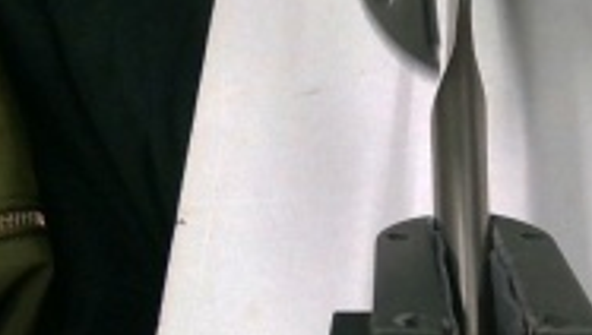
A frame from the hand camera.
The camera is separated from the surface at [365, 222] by 0.15 m.
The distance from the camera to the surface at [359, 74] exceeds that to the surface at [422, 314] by 0.09 m.
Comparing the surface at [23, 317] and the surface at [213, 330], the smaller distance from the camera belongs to the surface at [213, 330].
